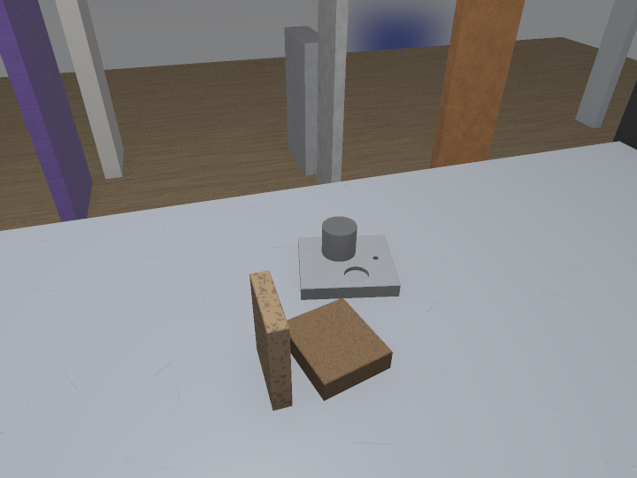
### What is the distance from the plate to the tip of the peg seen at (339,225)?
3 centimeters

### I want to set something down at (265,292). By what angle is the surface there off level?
0°

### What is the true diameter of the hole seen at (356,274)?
3 centimeters

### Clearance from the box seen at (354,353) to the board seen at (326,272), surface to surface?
2 centimeters

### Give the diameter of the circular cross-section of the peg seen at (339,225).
4 centimeters

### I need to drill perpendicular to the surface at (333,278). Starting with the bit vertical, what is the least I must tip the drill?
0°

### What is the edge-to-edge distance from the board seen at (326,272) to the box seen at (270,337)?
7 centimeters

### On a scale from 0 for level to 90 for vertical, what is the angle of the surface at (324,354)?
0°

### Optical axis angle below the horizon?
35°

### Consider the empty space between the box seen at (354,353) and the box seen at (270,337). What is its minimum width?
1 centimeter

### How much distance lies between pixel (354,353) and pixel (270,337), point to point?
10 centimeters

